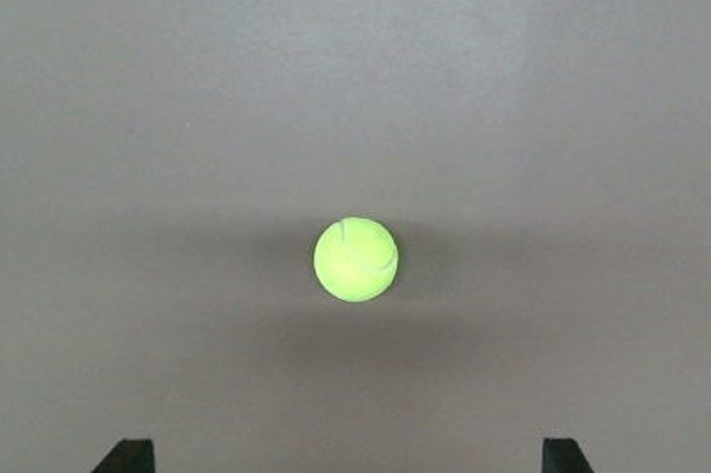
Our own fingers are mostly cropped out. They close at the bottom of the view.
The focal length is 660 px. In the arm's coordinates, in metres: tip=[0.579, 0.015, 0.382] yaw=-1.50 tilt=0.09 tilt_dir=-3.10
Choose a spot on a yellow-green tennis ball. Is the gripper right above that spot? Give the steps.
Yellow-green tennis ball: at (355, 248)
Where the gripper would land: (380, 199)
Gap right in the picture ≈ -0.017 m
Gap up in the picture ≈ -0.021 m
Picture right, in the arm's axes = (cos(yaw), sin(yaw)) = (cos(-1.50), sin(-1.50)) = (0.071, -0.997)
Picture up, in the arm's axes = (-sin(yaw), cos(yaw)) = (0.997, 0.071)
Move = gap right · picture right + gap up · picture up = -0.017 · (0.071, -0.997) + (-0.021) · (0.997, 0.071) = (-0.022, 0.015) m
Target = tip + move = (0.579, 0.015) + (-0.022, 0.015) = (0.557, 0.030) m
Length of the move = √((-0.022)² + 0.015²) = 0.027 m
Lined up (within 0.02 m)? 0.027 ≥ 0.02, so no
